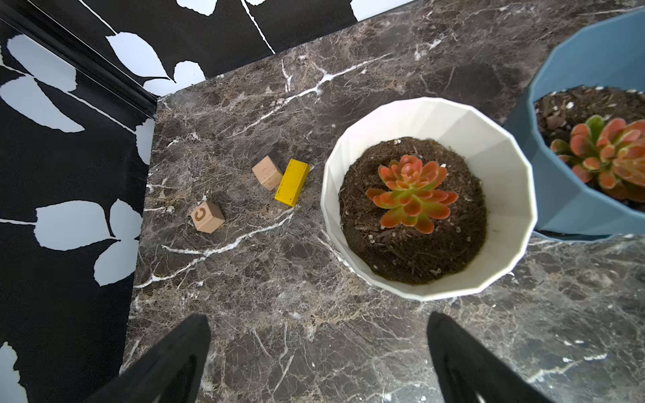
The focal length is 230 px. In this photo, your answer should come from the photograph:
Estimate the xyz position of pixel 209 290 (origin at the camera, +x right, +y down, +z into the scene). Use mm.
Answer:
(-151, 125, 317)

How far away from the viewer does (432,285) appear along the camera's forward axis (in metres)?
0.165

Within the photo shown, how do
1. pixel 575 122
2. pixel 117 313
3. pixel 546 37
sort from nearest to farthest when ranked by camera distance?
pixel 575 122, pixel 546 37, pixel 117 313

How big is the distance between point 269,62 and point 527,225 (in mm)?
422

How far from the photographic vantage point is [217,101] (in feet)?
1.370

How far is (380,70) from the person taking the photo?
1.116ft

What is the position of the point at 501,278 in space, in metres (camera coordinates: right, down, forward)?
(0.190, 0.080, 0.232)

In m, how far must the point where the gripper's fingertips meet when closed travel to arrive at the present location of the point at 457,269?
0.135

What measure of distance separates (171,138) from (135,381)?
0.452 m

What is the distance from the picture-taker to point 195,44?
15.88 inches

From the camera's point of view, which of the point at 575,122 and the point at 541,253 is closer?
the point at 575,122

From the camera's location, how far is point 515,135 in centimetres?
16.8

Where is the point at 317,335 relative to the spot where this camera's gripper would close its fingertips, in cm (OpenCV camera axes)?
(0.1, 10.2, 16.8)

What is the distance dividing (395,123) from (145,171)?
50.6 cm

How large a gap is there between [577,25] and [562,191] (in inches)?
11.36

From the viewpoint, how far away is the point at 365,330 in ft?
0.825

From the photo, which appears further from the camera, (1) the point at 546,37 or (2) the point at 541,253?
(1) the point at 546,37

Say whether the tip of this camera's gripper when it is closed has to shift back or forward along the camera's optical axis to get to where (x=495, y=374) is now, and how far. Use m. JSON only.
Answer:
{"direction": "back", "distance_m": 0.032}

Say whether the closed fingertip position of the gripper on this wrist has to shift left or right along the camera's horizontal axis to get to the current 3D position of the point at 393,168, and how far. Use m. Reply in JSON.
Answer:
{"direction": "right", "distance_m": 0.064}

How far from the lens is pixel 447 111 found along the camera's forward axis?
172 mm

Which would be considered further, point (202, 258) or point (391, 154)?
point (202, 258)

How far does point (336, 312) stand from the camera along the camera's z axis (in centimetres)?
26.5

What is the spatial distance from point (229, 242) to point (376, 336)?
223mm

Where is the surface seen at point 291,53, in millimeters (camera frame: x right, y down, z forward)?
(-45, -235, 400)

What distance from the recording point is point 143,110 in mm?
486

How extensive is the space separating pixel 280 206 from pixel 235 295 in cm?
12.7

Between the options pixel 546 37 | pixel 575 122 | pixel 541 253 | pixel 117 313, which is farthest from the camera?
pixel 117 313
